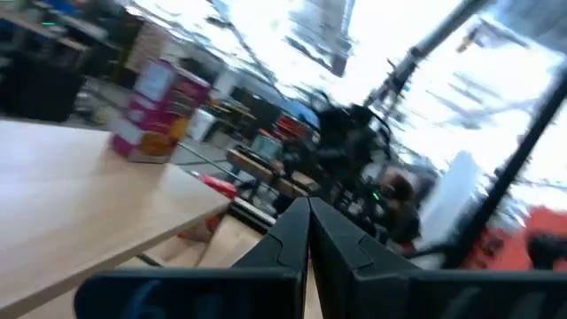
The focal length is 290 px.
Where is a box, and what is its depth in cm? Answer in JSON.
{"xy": [170, 93], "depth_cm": 34.1}
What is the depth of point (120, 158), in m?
0.34
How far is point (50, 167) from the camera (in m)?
0.24
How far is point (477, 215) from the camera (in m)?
0.72
